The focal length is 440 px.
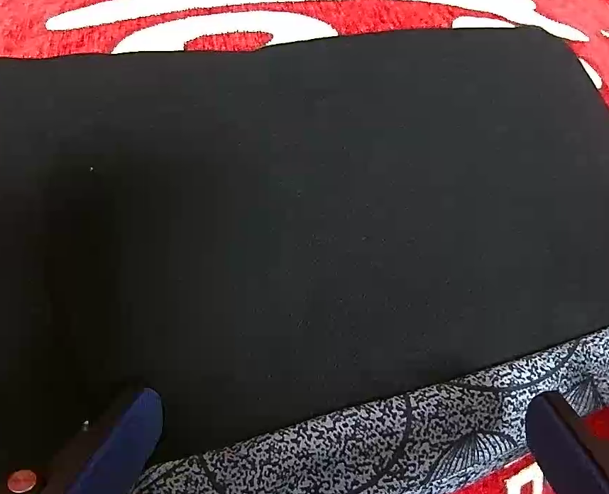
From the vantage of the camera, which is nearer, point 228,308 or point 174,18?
point 228,308

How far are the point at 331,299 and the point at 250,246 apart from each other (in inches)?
1.14

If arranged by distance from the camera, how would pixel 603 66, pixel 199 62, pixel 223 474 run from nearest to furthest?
pixel 223 474
pixel 199 62
pixel 603 66

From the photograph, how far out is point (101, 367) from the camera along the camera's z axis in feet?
0.37

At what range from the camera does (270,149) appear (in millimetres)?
144

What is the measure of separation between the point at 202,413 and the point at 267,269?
1.80 inches

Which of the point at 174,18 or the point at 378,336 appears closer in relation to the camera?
the point at 378,336

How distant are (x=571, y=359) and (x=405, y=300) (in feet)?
0.23

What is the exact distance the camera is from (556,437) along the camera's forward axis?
83 millimetres

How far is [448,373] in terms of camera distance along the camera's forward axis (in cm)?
12.6

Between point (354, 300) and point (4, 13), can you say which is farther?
point (4, 13)

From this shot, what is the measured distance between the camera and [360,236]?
13.7cm

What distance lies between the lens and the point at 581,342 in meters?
0.14

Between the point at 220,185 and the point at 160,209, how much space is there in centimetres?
2.1

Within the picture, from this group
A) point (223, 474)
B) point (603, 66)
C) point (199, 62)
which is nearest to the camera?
point (223, 474)

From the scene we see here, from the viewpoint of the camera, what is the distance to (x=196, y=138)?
0.465ft

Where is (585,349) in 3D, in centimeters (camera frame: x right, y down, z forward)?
(10.6, 3.8, 13.7)

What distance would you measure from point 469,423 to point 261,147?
112 mm

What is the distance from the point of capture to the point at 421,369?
4.92 inches

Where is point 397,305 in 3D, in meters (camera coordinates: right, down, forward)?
(0.028, 0.018, 0.131)

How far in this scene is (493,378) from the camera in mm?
127

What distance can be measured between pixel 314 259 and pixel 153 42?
0.498ft

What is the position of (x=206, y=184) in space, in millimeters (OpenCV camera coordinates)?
(-31, -20, 136)
